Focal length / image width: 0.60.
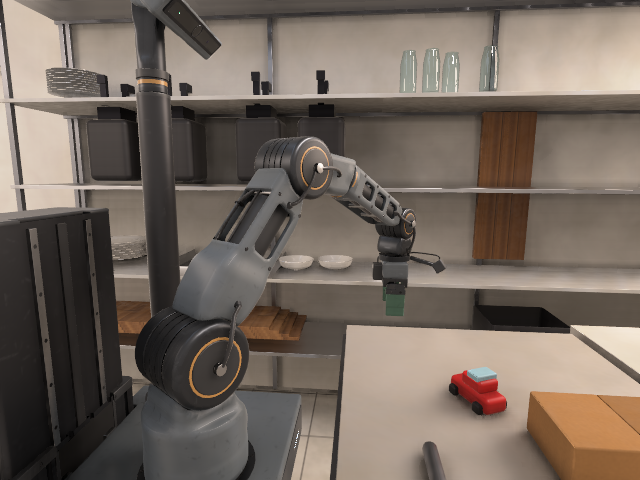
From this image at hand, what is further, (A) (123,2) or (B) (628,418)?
(A) (123,2)

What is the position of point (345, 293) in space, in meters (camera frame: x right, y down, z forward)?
(0.148, 0.310, 2.272)

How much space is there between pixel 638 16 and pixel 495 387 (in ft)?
6.993

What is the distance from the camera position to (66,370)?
53.5 cm

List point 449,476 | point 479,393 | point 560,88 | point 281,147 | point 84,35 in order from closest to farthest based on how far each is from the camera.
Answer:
point 281,147 → point 449,476 → point 479,393 → point 560,88 → point 84,35

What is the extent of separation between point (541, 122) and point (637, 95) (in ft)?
1.480

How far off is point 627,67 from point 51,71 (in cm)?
281.6

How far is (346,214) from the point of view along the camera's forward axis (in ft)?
7.211

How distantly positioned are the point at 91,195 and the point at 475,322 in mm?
2309

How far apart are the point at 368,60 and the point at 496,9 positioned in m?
0.659

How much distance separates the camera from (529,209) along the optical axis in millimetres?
2101

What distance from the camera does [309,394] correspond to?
2.416m

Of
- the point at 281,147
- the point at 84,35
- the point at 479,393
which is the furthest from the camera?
the point at 84,35

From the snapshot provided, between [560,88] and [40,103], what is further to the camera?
[560,88]

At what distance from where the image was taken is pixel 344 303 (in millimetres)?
2282

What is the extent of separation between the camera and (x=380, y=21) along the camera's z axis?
202.1 cm

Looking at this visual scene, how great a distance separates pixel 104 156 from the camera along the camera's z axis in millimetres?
1924

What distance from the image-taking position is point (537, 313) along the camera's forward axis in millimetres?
2113

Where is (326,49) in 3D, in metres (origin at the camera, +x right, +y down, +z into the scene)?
(0.034, -1.005, 2.067)

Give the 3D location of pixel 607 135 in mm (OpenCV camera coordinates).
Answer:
(1472, -535, 2007)

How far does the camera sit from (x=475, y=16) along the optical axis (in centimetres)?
197.6

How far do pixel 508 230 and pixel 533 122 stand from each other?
0.548 metres
